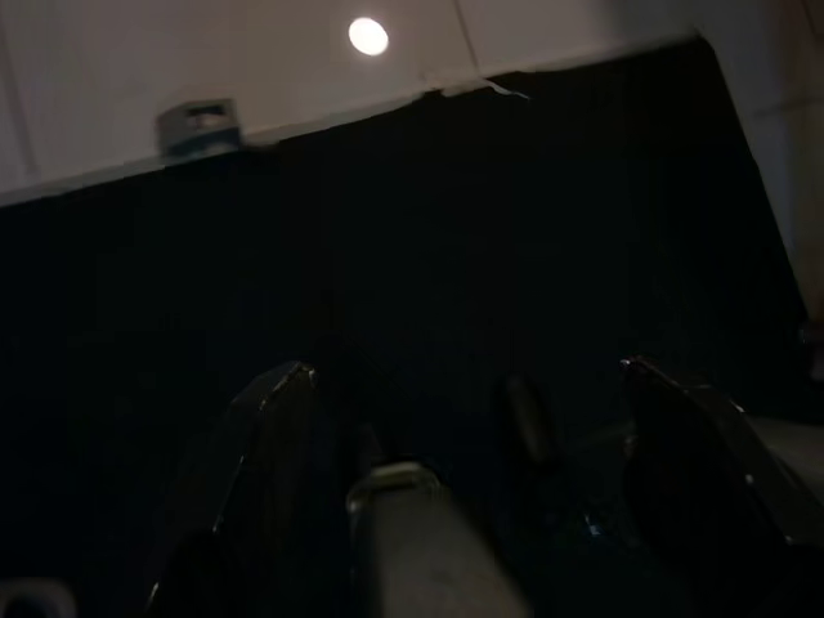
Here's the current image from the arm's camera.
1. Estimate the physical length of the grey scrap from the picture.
10.3 centimetres
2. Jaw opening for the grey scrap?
6.9 centimetres
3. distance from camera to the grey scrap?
64.4 centimetres
